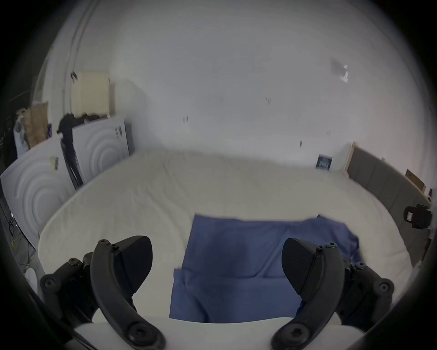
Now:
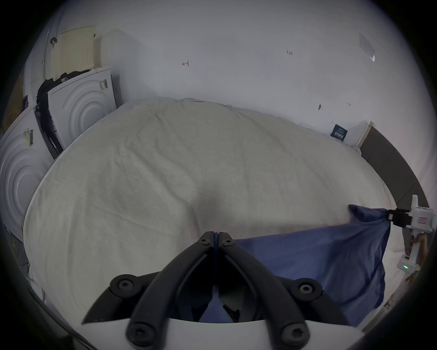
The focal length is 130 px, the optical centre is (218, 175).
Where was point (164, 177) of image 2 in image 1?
[170, 213]
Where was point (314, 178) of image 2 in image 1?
[285, 209]
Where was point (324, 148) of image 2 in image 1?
[304, 181]
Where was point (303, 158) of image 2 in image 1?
[278, 194]
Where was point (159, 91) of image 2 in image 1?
[164, 141]
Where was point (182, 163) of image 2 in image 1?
[182, 204]
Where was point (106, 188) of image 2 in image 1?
[129, 217]
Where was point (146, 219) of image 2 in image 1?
[158, 237]
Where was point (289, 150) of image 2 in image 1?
[265, 190]
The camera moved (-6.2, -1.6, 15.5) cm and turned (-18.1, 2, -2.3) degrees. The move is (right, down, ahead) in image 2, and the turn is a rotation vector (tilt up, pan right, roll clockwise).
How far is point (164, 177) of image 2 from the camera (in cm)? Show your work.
In image 1: (170, 213)
Lens distortion: small
With the camera's turn undone = (170, 213) rotated by (18.1, -2, 2.3) degrees = (166, 169)
Parallax in y = 169 − 177 = -8 px, too small to triangulate
Depth by eye ≈ 28.0 cm
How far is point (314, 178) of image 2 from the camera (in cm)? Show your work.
In image 1: (285, 209)
Lens distortion: too large to triangulate
Depth by eye ≈ 34.9 cm
